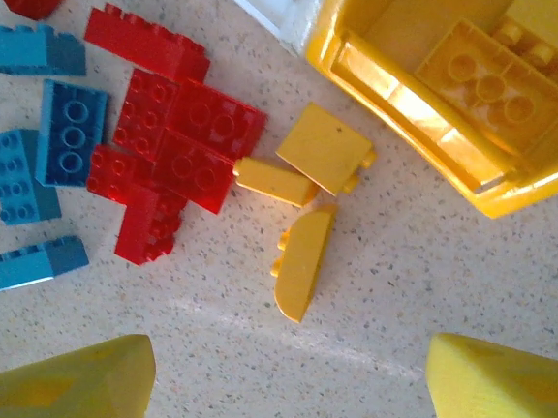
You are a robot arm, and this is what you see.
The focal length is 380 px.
the surface at (343, 52) camera depth (cm)	17.1
the surface at (140, 273) distance from the yellow bin near (542, 184) (cm)	23.9
dist the surface at (97, 257) to the surface at (263, 318) (cm)	13.0
the yellow bin near (542, 184) distance to camera (cm)	14.5
the surface at (263, 318) z distance from camera (cm)	24.5
estimated depth of the surface at (275, 322) (cm)	24.3
the surface at (97, 257) distance to camera (cm)	27.4
